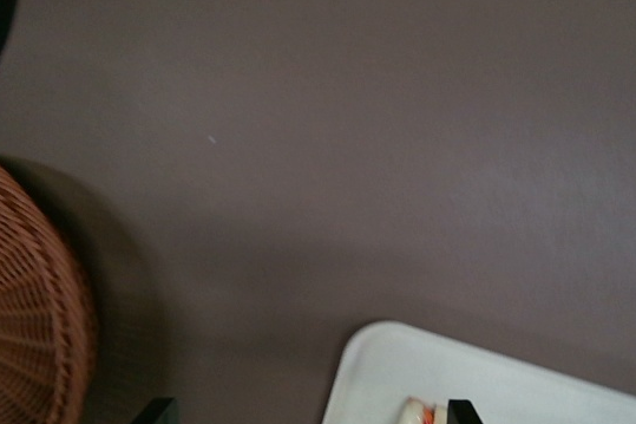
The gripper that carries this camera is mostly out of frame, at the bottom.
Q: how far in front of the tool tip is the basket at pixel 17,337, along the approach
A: About 0.180 meters.
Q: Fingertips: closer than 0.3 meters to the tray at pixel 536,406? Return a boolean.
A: True
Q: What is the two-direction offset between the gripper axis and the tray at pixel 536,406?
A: The sideways and vertical offset from the gripper's axis to the tray at pixel 536,406 is 0.143 meters to the right and 0.076 meters down.
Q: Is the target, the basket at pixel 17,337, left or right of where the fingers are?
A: My answer: left.
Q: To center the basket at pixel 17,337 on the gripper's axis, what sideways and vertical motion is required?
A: It's 0.240 meters to the left and 0.037 meters down.
